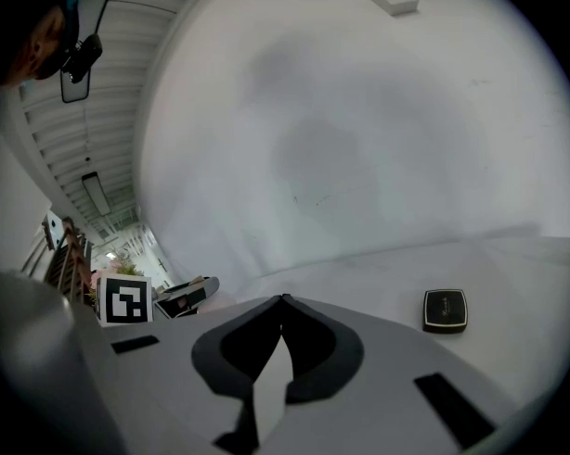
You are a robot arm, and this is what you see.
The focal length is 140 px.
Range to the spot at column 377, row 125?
around 0.222 m

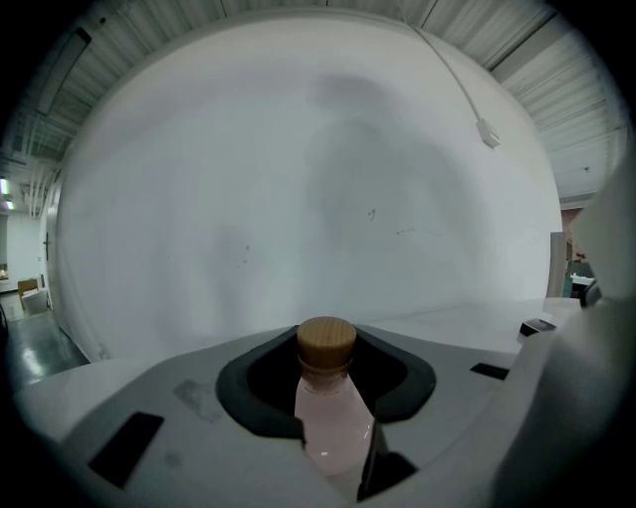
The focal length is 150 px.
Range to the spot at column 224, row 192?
around 0.256 m

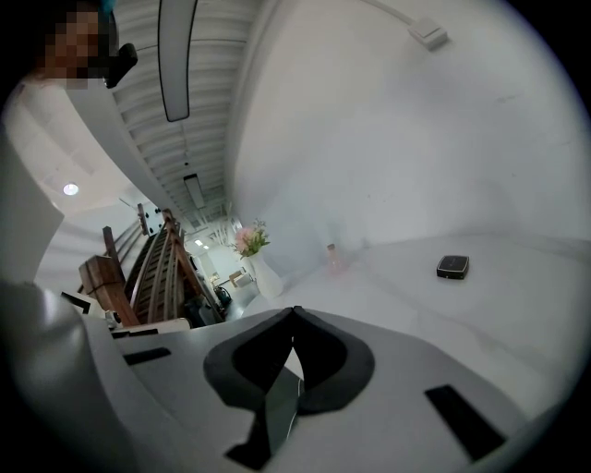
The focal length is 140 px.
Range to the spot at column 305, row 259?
around 1.160 m

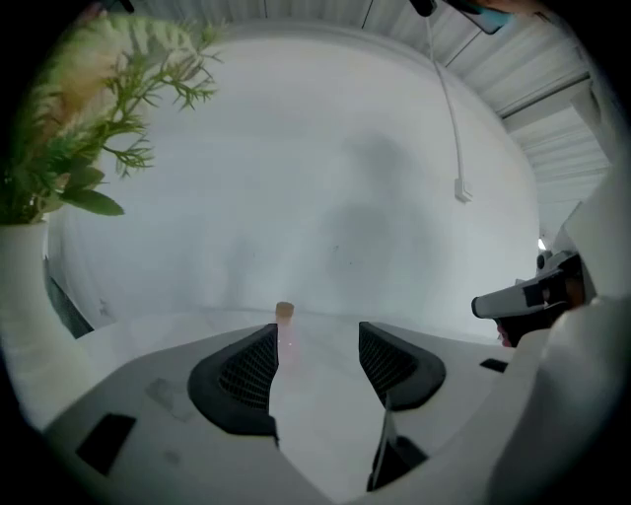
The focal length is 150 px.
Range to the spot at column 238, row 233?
around 0.408 m

